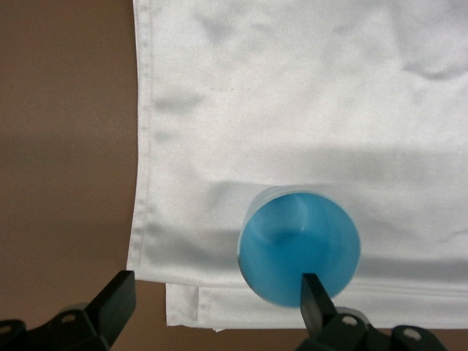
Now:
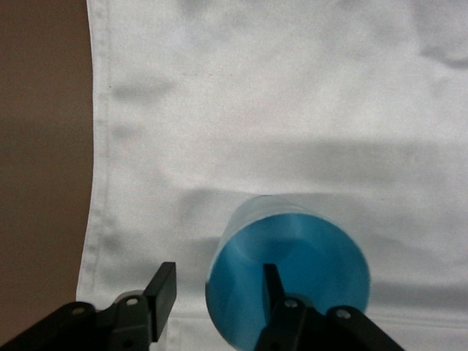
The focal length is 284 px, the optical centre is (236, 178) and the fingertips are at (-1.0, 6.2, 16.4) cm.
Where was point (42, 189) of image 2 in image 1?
[96, 184]
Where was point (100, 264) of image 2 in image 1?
[145, 243]
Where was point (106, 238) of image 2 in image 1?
[149, 223]
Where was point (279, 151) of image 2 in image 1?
[289, 150]
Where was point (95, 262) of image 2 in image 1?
[141, 241]
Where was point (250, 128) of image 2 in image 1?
[264, 131]
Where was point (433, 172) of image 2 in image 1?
[417, 166]
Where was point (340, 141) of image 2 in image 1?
[338, 141]
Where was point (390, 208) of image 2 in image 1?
[382, 196]
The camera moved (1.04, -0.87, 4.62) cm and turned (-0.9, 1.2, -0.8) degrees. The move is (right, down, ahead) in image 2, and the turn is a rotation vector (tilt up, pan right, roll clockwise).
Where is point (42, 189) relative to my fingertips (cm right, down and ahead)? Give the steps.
Match in image 1: (96, 184)
Lens distortion: small
Without the rotation = (96, 184) rotated by (0.9, -1.2, 0.8) degrees = (89, 178)
Parallax in x = 89 - 42 = 47 px
Pixels from centre = 89 - 236 = -147 px
Depth = (focal length · move right - pixels from centre · move ahead) / parallax = (284 · 1.04 - (-147) · 4.62) / 47 = (295.36 - (-679.14)) / 47 = 974.5 / 47 = 20.7 cm
Right of the camera ≈ -14.3 cm
Down from the camera ≈ 0.8 cm
From the fingertips = (right, down, depth) - fingertips = (-14.3, 0.8, 20.7) - (-1.0, 6.2, 16.4) = (-13.3, -5.4, 4.3) cm
Between the fingers? no
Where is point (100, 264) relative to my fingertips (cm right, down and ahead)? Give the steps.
Match in image 1: (145, 243)
Lens distortion: small
Without the rotation = (145, 243) rotated by (0.9, -1.2, 0.8) degrees = (138, 237)
Parallax in x = 138 - 100 = 38 px
Pixels from centre = 138 - 236 = -98 px
Depth = (focal length · move right - pixels from centre · move ahead) / parallax = (284 · 1.04 - (-98) · 4.62) / 38 = (295.36 - (-452.76)) / 38 = 748.12 / 38 = 19.7 cm
Right of the camera = (x - centre x) · depth / focal length = (100 - 236) · 19.7 / 284 = -9.4 cm
Down from the camera = (y - centre y) · depth / focal length = (264 - 178) · 19.7 / 284 = 6.0 cm
From the fingertips = (right, down, depth) - fingertips = (-9.4, 6.0, 19.7) - (-1.0, 6.2, 16.4) = (-8.4, -0.2, 3.3) cm
Between the fingers? no
